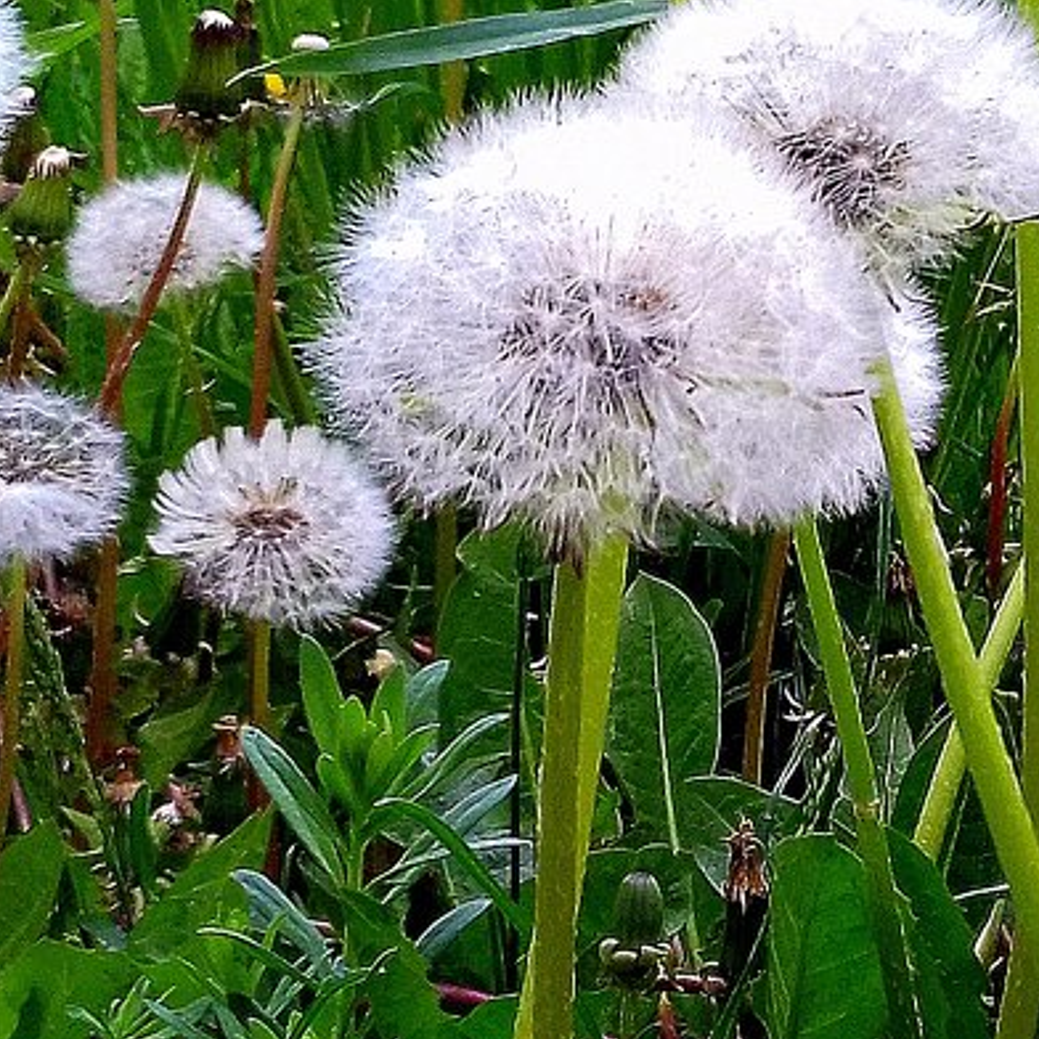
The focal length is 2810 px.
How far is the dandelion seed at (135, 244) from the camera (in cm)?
47.4
